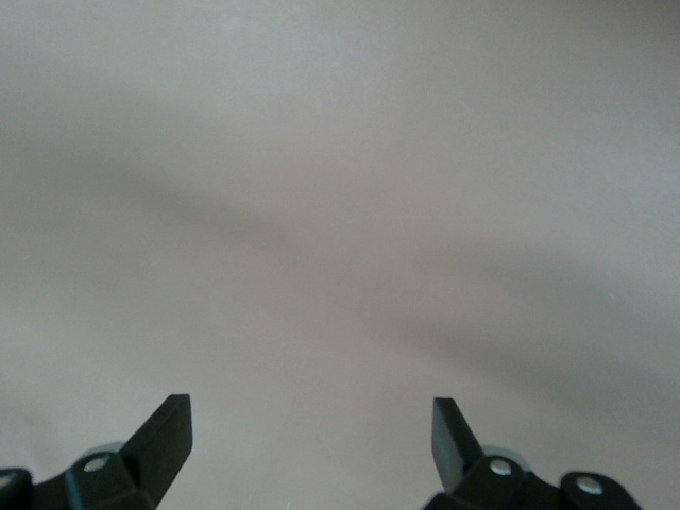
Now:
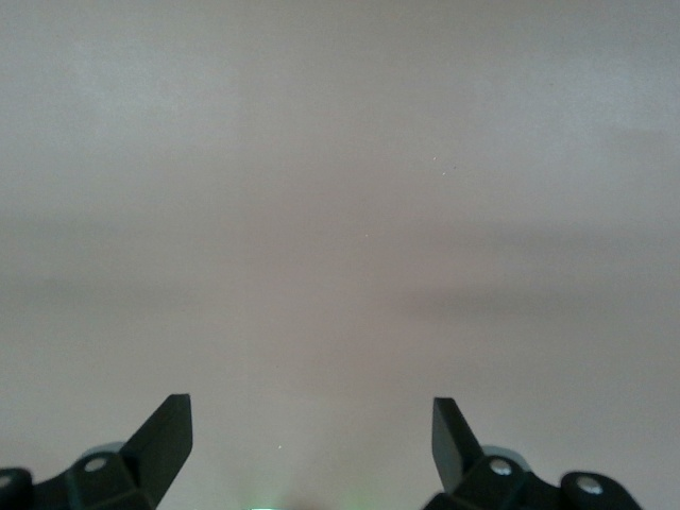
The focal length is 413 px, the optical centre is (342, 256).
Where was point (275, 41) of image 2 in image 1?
[472, 68]
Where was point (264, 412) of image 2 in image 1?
[285, 469]
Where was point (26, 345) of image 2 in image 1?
[62, 302]
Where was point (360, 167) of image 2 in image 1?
[512, 253]
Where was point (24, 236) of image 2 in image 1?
[99, 189]
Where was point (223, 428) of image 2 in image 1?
[235, 466]
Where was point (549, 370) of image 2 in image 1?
out of view
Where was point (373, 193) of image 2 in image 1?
[514, 289]
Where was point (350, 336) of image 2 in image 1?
[415, 431]
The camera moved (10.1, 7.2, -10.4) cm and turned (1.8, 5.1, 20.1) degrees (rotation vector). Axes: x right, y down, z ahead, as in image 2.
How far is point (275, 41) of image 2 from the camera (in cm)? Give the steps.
In image 1: (472, 68)
Lens distortion: small
Without the rotation = (472, 68) rotated by (-1.8, -5.1, -20.1) degrees = (364, 60)
Shift in x = 364 - 275 = 89 px
Pixels from centre = 364 - 342 = 22 px
Depth = (focal length * move right - pixels from centre * move ahead) / shift = (413 * 10.1 - 22 * (-10.4)) / 89 = (4171.3 - (-228.8)) / 89 = 4400.1 / 89 = 49.4 cm
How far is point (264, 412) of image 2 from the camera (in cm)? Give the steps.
In image 1: (285, 469)
Lens distortion: small
Without the rotation = (285, 469) rotated by (-1.8, -5.1, -20.1) degrees = (328, 501)
Shift in y = 501 - 412 = 89 px
Pixels from centre = 501 - 256 = 245 px
Depth = (focal length * move down - pixels from centre * move ahead) / shift = (413 * 7.2 - 245 * (-10.4)) / 89 = (2973.6 - (-2548)) / 89 = 5521.6 / 89 = 62.0 cm
